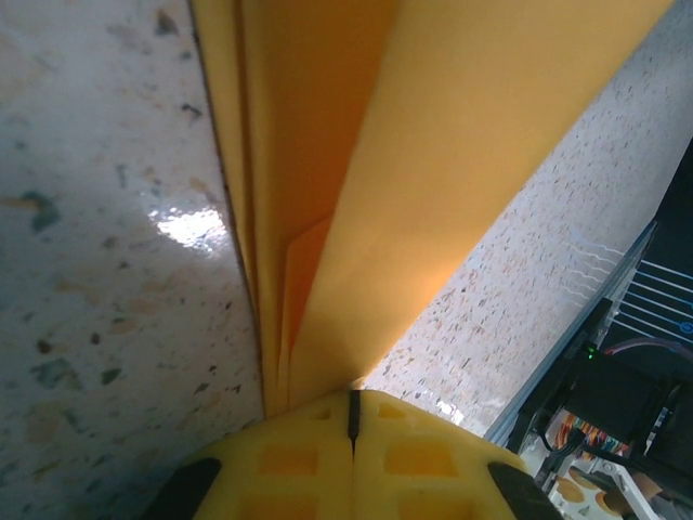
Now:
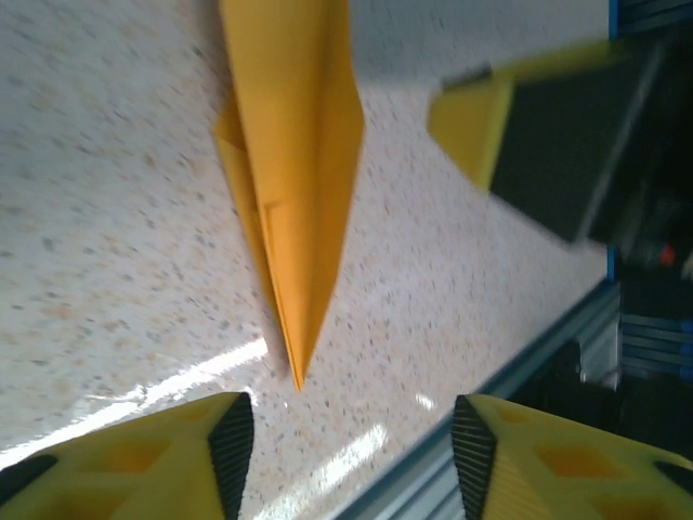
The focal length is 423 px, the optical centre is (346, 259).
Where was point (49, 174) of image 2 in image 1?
out of view
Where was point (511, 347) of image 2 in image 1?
[563, 328]
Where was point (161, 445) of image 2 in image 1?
on the gripper
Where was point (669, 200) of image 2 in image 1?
moved
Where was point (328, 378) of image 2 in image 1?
hidden
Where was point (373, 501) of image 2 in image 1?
out of view
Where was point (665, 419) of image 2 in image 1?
out of view
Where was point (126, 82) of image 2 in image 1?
out of view
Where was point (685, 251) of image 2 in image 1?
moved
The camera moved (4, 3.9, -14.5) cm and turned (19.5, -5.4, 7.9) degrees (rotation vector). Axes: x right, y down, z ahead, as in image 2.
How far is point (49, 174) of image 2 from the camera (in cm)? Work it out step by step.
Match in image 1: out of view, so can't triangulate
Depth ≈ 14.5 cm
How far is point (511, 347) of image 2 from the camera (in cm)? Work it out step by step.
Match in image 1: (563, 328)
Lens distortion: small
Corrected for the turn = (563, 328) rotated by (-19.5, 5.4, -7.9) degrees = (666, 459)
Disparity in x = 666 - 511 = 155 px
Pixels from centre = 666 - 346 = 320 px
Depth = (focal length × move right - pixels from centre × move ahead) / disparity = (423 × 4 - 320 × (-14.5)) / 155 = (1692 - (-4640)) / 155 = 6332 / 155 = 40.9 cm
